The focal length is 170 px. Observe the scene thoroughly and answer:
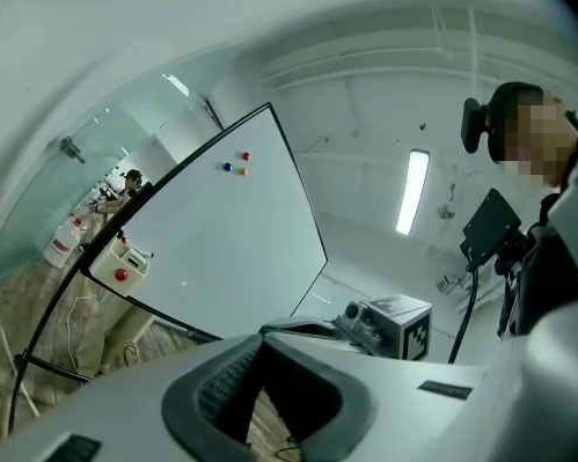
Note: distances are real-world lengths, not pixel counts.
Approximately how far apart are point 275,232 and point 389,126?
7.287ft

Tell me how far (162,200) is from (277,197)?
1.617 feet

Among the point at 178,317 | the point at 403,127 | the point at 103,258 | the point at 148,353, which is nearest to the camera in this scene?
the point at 103,258

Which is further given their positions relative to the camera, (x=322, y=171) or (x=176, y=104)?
(x=322, y=171)

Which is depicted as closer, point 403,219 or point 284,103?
point 403,219

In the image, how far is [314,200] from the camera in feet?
13.124

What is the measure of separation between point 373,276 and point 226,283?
10.888 ft

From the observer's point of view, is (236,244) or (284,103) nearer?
(236,244)

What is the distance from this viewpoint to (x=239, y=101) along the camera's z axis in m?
1.837

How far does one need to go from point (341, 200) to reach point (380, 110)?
186.0 centimetres

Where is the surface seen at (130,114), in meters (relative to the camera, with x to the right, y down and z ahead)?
(-0.970, -0.795, 0.743)

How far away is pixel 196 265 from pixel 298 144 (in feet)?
9.918

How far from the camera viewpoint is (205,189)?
0.535 m

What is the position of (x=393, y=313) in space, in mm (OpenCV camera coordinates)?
(113, 84, 164)

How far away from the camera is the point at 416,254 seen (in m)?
3.097

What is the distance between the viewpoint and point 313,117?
8.082 ft

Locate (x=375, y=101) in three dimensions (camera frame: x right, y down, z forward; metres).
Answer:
(1.085, -1.569, 1.826)

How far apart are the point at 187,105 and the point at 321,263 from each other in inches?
76.09

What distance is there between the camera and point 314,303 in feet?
11.154

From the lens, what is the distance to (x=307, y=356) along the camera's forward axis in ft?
0.241

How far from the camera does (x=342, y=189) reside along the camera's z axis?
10.754 feet

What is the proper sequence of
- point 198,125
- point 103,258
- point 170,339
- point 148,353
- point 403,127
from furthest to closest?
1. point 198,125
2. point 403,127
3. point 170,339
4. point 148,353
5. point 103,258

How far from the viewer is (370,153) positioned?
7.954 ft
